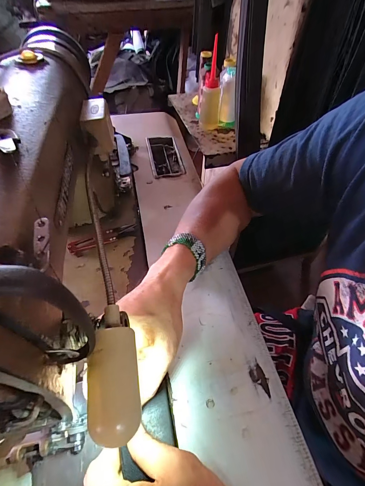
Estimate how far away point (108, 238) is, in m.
0.39
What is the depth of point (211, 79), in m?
0.60
